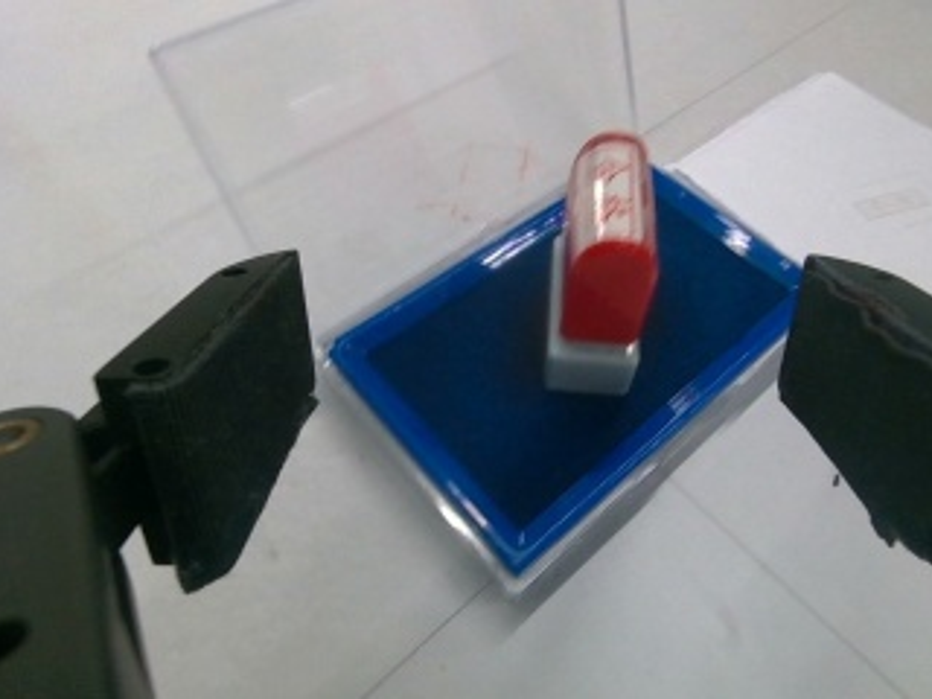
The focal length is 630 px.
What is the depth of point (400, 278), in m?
0.21
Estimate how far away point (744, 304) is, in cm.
19.6
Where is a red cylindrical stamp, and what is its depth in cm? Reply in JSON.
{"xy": [613, 216], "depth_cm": 13.9}
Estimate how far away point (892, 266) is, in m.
0.22
